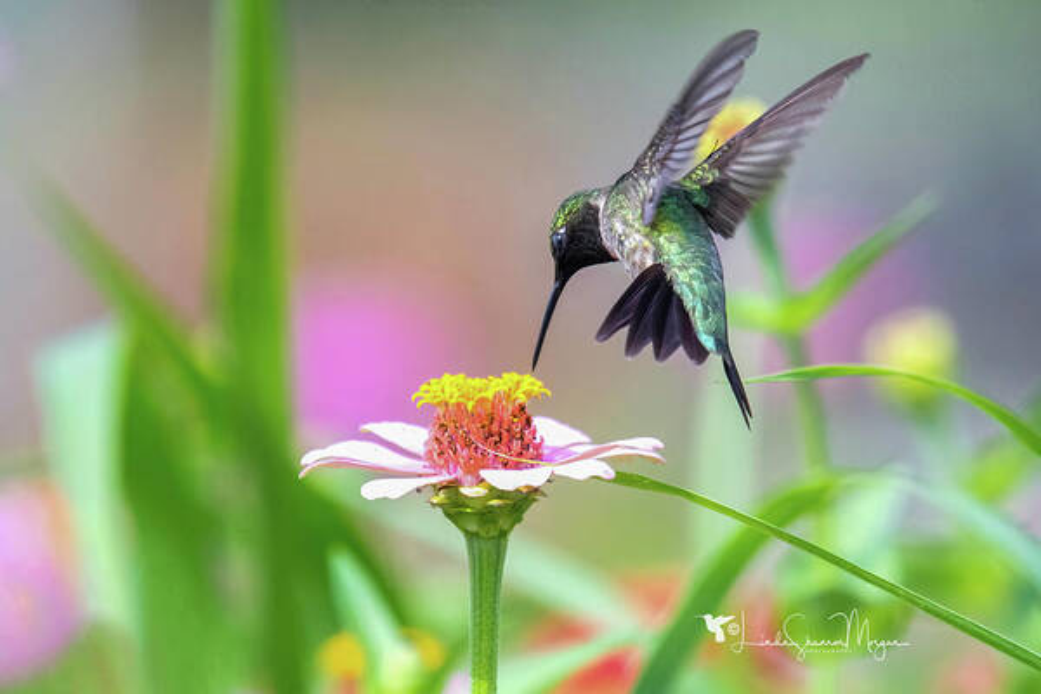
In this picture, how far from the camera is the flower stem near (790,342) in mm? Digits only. 456
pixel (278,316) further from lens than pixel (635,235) yes
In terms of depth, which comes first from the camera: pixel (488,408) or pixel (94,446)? pixel (488,408)
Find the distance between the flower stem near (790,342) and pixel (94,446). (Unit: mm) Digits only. 173
